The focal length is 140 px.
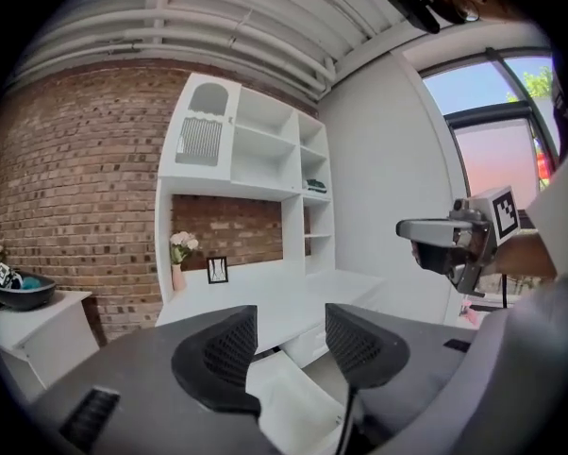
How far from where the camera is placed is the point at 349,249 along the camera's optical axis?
120.0 centimetres

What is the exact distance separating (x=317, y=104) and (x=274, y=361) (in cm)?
237.2

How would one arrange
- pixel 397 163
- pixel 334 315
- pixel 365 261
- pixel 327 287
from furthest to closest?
1. pixel 365 261
2. pixel 397 163
3. pixel 327 287
4. pixel 334 315

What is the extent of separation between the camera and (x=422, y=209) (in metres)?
0.72

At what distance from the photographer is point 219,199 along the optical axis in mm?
883

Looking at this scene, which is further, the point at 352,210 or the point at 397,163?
the point at 352,210

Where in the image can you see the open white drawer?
[293,410]

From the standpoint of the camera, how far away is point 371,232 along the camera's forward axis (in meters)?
1.04

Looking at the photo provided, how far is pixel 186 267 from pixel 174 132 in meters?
0.72

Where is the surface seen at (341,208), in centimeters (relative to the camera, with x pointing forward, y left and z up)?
(127.9, -53.8, 18.6)

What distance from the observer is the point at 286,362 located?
1.114ft

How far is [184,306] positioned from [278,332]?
40.7 centimetres

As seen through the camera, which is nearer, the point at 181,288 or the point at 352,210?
the point at 181,288

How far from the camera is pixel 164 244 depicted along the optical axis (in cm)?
54.6

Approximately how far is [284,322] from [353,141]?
1.49 metres

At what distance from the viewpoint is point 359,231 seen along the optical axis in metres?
1.13

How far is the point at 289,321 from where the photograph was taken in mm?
386

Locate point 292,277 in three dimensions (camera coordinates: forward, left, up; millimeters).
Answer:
(852, -48, -308)
